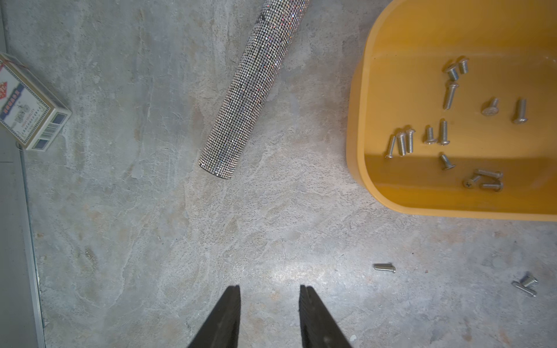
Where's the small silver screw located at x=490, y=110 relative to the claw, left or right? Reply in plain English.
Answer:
Horizontally, the small silver screw located at x=490, y=110 is offset from the gripper to the right.
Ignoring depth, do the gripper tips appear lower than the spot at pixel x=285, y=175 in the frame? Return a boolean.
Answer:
True.
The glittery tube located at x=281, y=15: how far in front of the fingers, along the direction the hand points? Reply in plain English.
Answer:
The gripper's remaining advance to be level with the glittery tube located at x=281, y=15 is 15.4 centimetres.
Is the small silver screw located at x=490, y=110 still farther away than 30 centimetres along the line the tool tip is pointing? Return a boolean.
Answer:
False
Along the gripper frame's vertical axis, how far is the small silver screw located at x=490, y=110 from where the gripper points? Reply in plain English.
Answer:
The gripper's vertical error to the small silver screw located at x=490, y=110, expressed in its own frame, is 5.8 centimetres up.
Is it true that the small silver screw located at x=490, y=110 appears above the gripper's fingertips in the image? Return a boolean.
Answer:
True.
